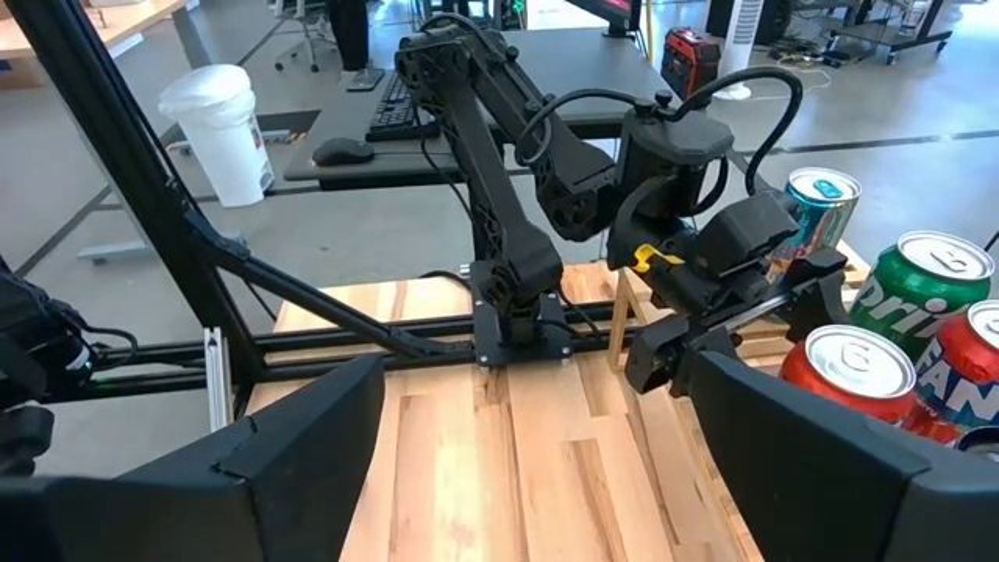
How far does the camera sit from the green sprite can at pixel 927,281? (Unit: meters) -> 0.337
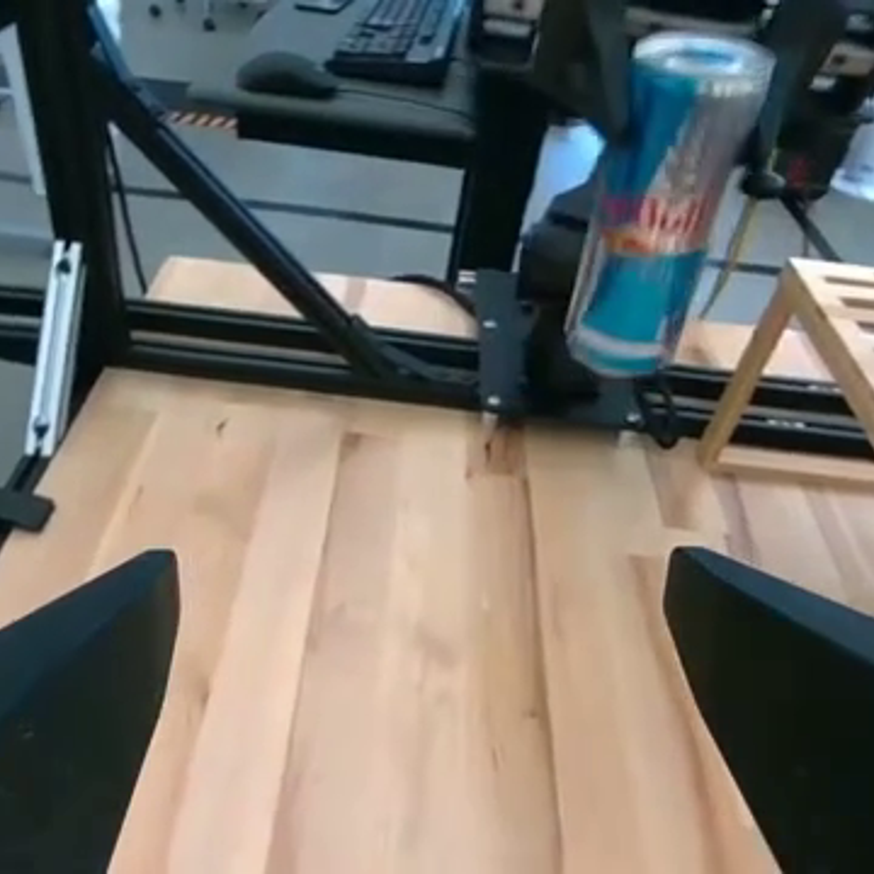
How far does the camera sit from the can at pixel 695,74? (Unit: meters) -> 0.291
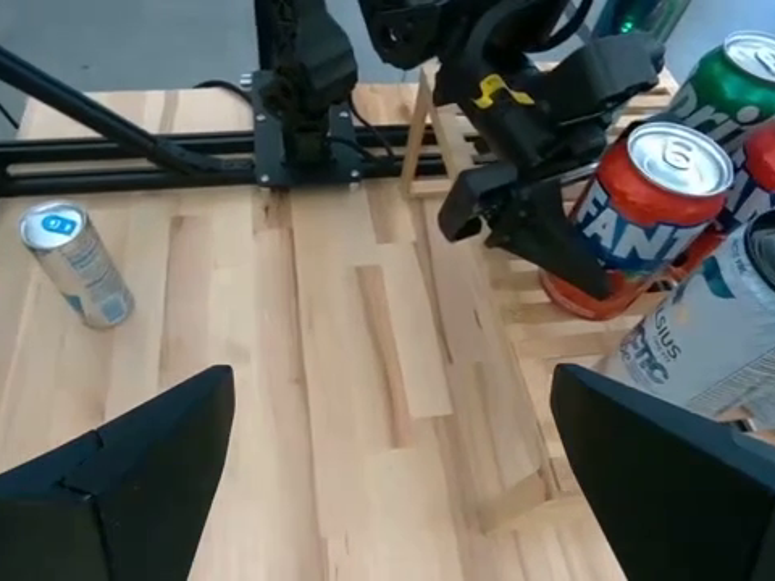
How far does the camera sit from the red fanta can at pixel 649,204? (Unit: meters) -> 0.263
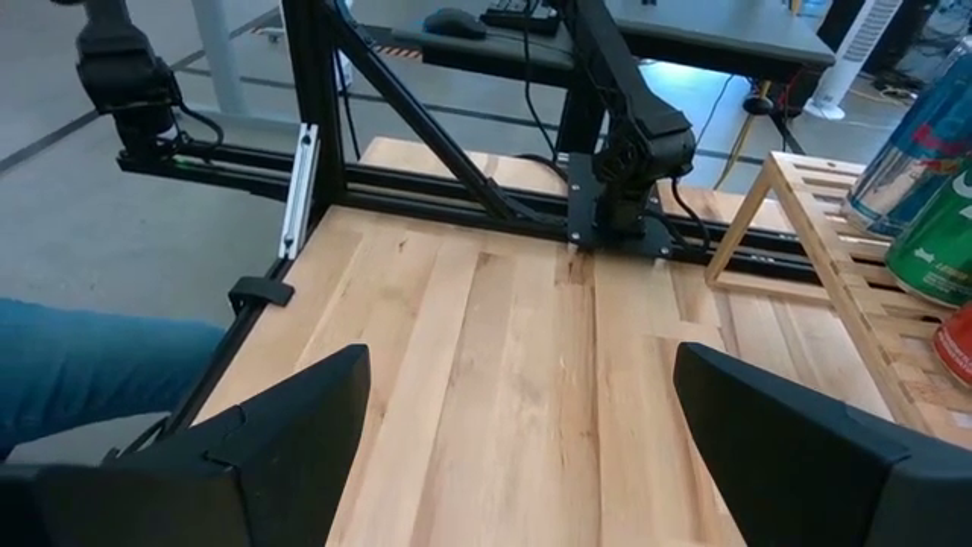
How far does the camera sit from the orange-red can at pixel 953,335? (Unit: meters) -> 0.282
